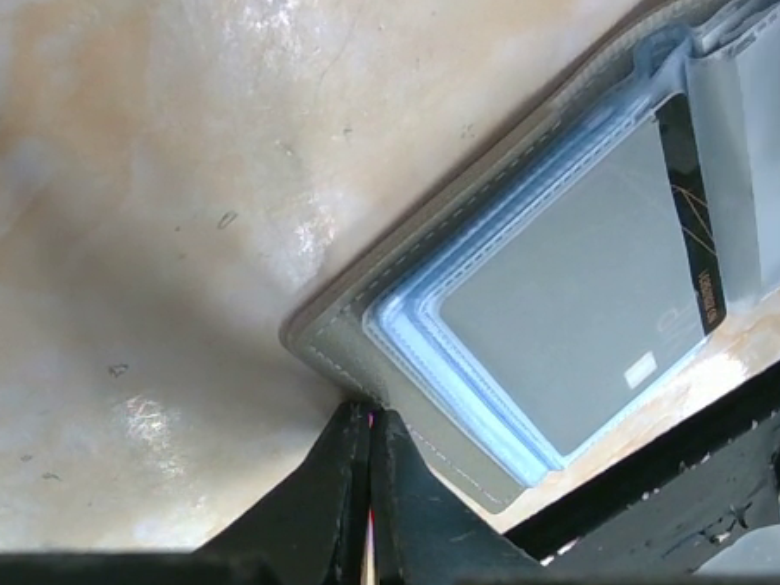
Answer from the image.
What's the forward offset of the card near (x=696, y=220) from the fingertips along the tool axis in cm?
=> About 3.0 cm.
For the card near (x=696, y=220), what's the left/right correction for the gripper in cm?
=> Right 6.5 cm.
